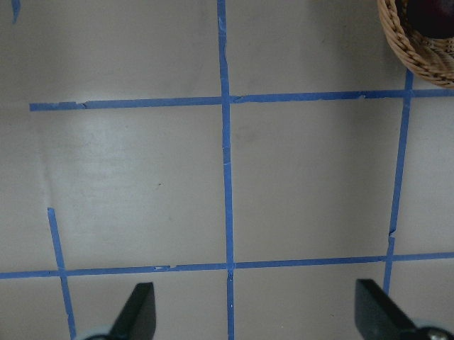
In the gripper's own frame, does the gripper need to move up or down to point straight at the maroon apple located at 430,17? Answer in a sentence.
For pointing at the maroon apple located at 430,17, the required vertical shift in the gripper's own frame is up.
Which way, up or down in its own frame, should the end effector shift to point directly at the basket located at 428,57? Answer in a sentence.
In the gripper frame, pointing straight at the basket located at 428,57 requires the gripper to move up.
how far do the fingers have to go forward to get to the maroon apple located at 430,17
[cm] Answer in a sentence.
Projected onto the approach axis, the distance from the fingertips to the maroon apple located at 430,17 comes to 20.5 cm.
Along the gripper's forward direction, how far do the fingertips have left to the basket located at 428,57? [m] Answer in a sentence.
Ignoring sideways offset, the basket located at 428,57 is ahead of the fingertips along the gripper's pointing direction by 0.239 m.
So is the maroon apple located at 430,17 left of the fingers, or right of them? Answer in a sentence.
In this image, the maroon apple located at 430,17 sits on the gripper's right.
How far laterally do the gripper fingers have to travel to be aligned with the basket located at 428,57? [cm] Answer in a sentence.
Taken left-right from the claw, the basket located at 428,57 is located 21.8 cm to the right.
